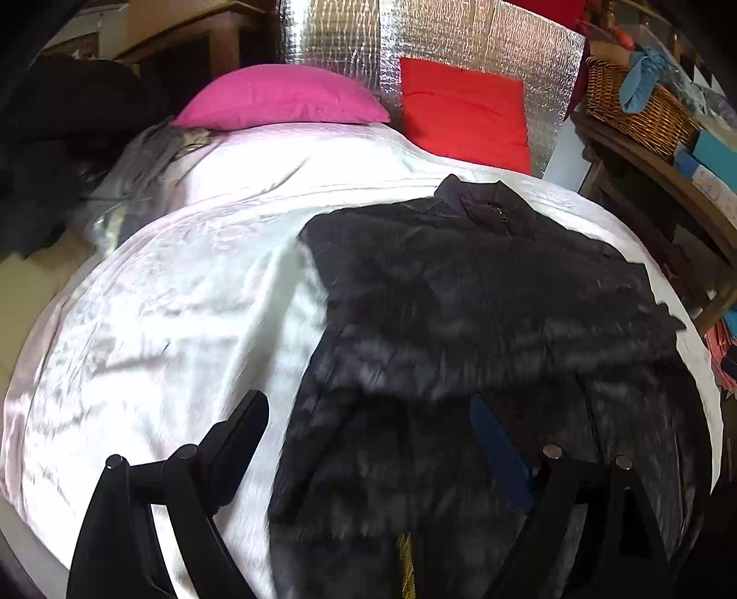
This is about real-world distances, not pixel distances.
- dist the point at <258, 380> to the point at <207, 192>: 42.2 centimetres
- range the point at <155, 331> to the point at <414, 275>: 28.4 centimetres
- the point at <207, 192> z-depth: 43.8 centimetres
- estimated depth of the point at <375, 198>: 45.0 centimetres
